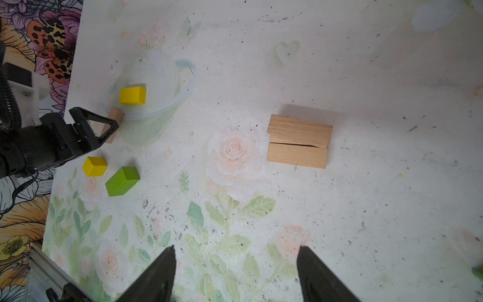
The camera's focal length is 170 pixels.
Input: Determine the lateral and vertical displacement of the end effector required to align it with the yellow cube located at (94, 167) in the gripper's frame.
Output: The sideways and vertical offset from the gripper's axis to the yellow cube located at (94, 167) is 30.9 cm to the left and 9.3 cm down.
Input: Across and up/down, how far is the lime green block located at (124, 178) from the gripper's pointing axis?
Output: It's 21.3 cm to the left and 9.0 cm down in the gripper's frame.
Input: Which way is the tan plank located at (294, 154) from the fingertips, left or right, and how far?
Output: Around 7.8 cm to the right.
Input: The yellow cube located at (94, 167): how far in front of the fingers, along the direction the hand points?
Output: 26.5 cm in the pointing direction.
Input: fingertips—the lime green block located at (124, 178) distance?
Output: 31.6 cm.
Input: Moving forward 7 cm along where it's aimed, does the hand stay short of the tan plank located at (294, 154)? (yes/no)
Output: Yes.
